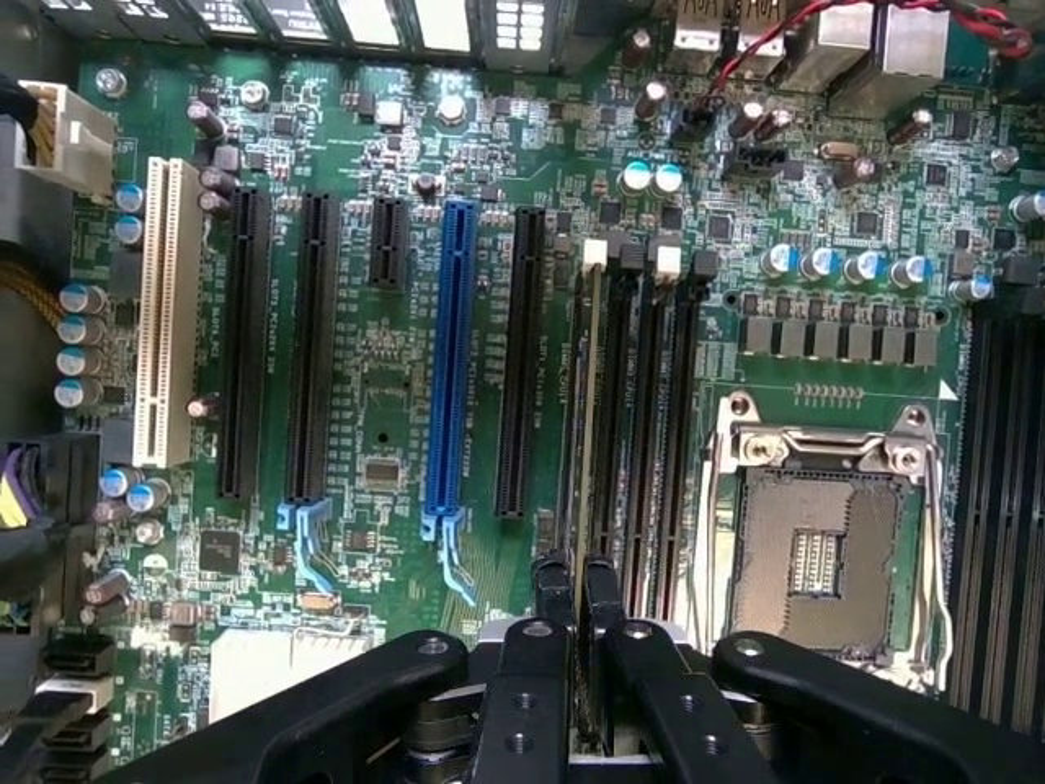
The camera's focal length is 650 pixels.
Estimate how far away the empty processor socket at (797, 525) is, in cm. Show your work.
Actual span ≈ 7.6 cm
Endpoints: (697, 518), (933, 536)
Apparent span = √((933 − 697)² + (536 − 518)²) = 237 px
Distance = focal length × actual span / apparent span = 650 × 7.6 / 237 = 20.8 cm
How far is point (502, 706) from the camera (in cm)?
8.5
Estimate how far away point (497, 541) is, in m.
0.196
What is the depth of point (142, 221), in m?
0.185
